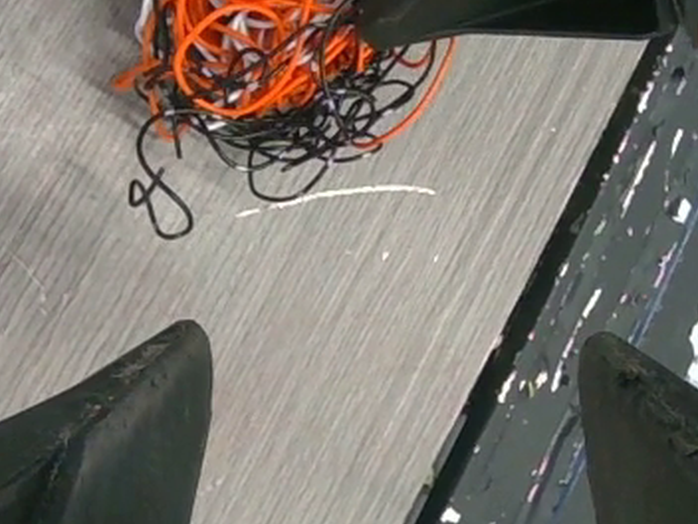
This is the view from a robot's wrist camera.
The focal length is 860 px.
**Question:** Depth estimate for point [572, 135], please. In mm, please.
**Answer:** Its depth is about 356 mm.

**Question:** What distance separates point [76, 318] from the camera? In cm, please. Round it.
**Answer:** 27 cm from the camera.

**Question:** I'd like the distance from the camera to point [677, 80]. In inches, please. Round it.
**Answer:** Point [677, 80] sits about 15 in away.

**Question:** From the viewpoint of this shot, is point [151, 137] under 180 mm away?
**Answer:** nope

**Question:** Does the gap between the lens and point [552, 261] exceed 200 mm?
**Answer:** yep

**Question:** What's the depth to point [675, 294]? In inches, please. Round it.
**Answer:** About 16 in.

